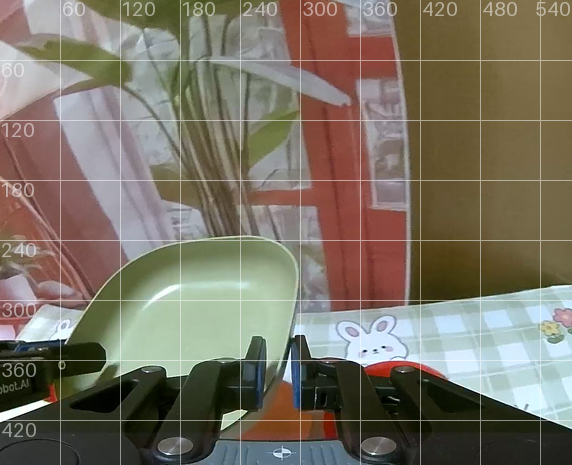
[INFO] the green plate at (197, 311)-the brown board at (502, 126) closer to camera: The green plate
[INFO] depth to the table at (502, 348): 32 cm
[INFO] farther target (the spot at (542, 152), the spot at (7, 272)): The spot at (7, 272)
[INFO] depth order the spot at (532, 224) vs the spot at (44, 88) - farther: The spot at (532, 224)
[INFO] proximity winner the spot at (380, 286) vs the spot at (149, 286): The spot at (149, 286)
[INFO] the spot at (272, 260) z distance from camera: 20 cm
